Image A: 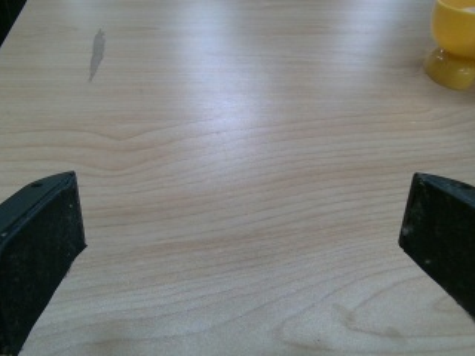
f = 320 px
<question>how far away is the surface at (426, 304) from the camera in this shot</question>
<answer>13.8 centimeters</answer>
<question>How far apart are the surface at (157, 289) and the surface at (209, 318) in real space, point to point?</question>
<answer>2.3 centimeters</answer>
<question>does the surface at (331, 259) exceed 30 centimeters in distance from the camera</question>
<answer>nope</answer>
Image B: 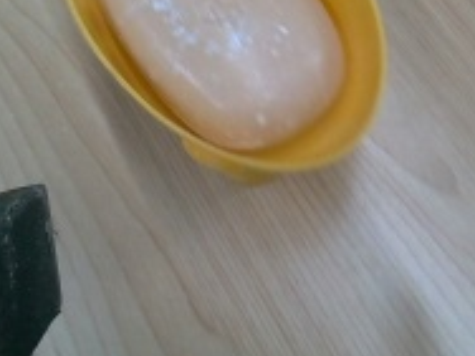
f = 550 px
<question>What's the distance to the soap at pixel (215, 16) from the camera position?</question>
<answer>16.1 centimeters</answer>
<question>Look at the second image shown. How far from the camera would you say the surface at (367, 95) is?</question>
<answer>15.0 centimeters</answer>
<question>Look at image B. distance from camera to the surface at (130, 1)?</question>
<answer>16.7 centimeters</answer>
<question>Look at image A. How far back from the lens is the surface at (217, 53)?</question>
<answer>27.3 centimeters</answer>
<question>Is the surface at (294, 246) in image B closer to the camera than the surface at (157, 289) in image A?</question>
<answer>nope</answer>
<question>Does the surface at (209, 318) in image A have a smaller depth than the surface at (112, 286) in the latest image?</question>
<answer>yep</answer>
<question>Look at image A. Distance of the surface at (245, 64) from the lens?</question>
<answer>26.5 centimeters</answer>
